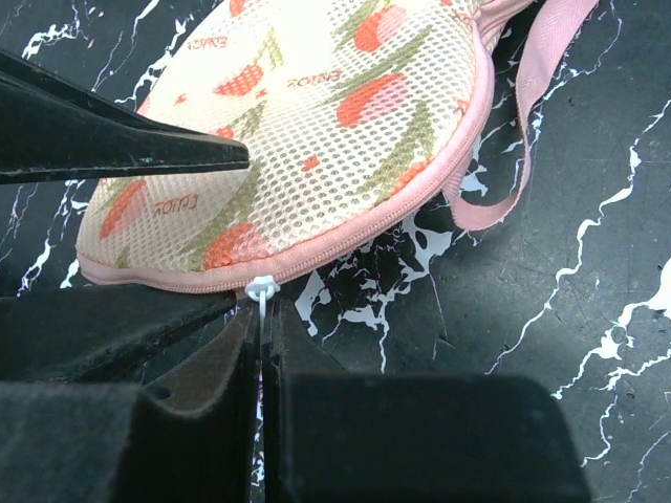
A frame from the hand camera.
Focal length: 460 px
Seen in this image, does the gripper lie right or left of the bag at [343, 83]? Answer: left
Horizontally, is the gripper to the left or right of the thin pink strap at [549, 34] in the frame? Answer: left
